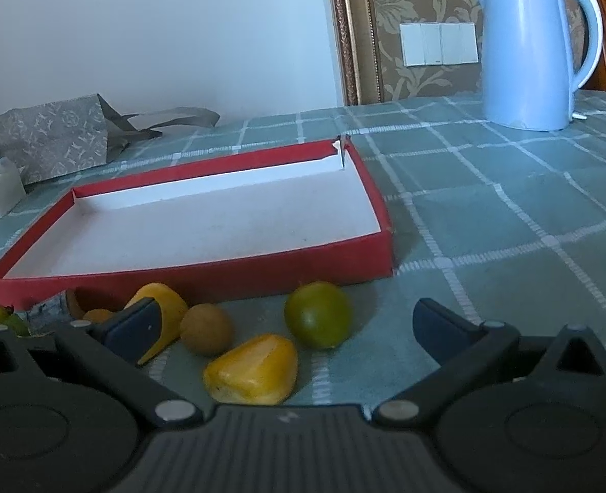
The estimated depth of point (289, 230) from the camera is 310 mm.
Measured from the camera, the farther of point (168, 84) and point (587, 281) is point (168, 84).
In this image, the depth of point (601, 283) is roughly 198 mm.
Of point (311, 295) and point (109, 239), the one sitting further away is point (109, 239).
Seen from the camera, point (89, 108) lies at a depth of 508 mm.
The actual distance between point (89, 108) and point (601, 283) is close to 667 mm.
